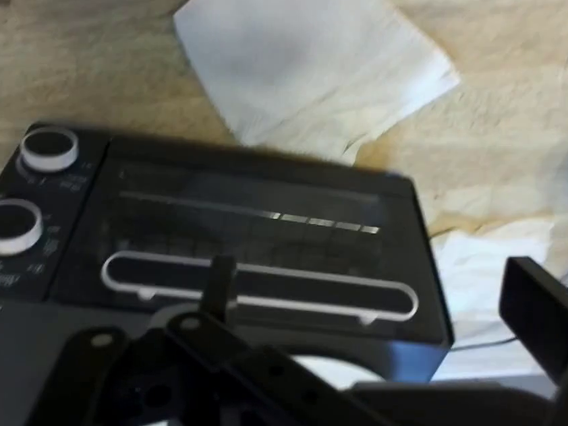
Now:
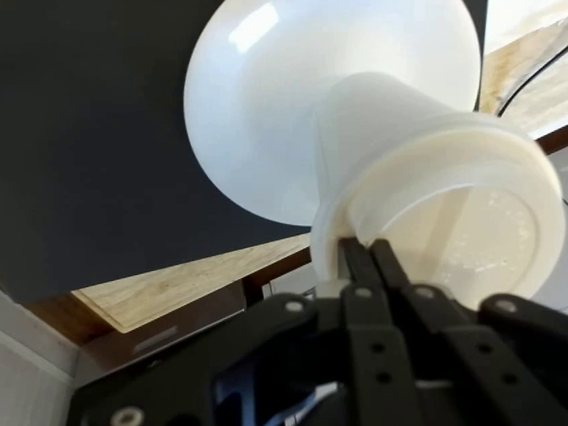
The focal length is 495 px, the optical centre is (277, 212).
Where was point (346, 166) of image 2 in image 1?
out of view
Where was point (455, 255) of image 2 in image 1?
out of view
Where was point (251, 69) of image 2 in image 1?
hidden
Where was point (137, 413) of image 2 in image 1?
on the gripper
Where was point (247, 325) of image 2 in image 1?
on the gripper
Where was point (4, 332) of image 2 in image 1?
out of view
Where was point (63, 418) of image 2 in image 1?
out of view
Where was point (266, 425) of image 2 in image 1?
on the gripper
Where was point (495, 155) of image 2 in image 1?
out of view
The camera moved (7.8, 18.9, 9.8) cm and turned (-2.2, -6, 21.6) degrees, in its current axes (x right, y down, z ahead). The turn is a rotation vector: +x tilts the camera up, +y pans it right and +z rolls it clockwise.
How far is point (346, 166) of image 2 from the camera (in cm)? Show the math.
Match in image 1: out of view, so can't triangulate
Depth ≈ 18.0 cm
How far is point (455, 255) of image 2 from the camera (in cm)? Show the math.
Match in image 1: out of view, so can't triangulate
Depth ≈ 17.5 cm
